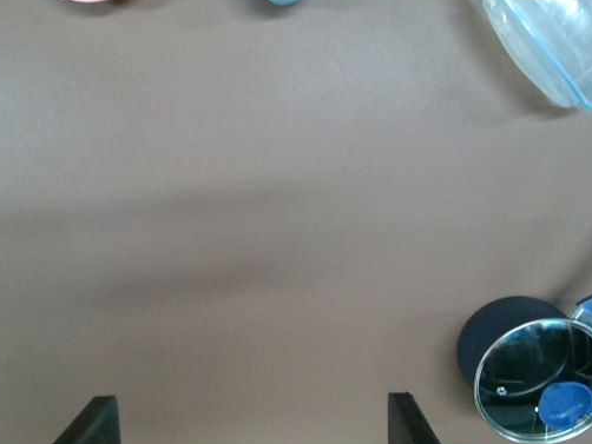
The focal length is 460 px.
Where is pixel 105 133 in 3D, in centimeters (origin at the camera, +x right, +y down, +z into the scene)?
(-24.3, -11.3, 57.8)

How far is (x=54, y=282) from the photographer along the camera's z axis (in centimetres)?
62.3

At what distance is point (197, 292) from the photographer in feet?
2.045

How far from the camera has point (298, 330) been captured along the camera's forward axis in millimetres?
635

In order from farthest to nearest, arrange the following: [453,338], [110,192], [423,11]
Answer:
[453,338]
[110,192]
[423,11]

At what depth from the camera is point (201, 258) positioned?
0.613 meters

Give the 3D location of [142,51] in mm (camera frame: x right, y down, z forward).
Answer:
(-188, -209, 556)

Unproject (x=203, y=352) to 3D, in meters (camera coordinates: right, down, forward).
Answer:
(-0.132, 0.187, 0.643)

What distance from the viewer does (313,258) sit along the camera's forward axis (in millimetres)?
612

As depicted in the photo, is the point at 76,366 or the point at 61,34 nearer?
the point at 61,34

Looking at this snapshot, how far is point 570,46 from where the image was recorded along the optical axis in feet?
1.625

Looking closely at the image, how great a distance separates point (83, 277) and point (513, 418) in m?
0.598

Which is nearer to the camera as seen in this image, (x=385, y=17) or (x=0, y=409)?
(x=385, y=17)

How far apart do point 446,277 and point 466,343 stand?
9.2 centimetres

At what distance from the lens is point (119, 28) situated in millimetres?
550

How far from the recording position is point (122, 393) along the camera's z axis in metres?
0.659

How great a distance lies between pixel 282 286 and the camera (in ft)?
2.036

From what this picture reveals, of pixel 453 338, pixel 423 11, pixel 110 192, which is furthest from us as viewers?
pixel 453 338

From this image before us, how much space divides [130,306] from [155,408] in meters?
0.163

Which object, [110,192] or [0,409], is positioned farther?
[0,409]

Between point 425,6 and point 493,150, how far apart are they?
0.193 m

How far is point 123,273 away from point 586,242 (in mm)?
621

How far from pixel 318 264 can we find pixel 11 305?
440 millimetres
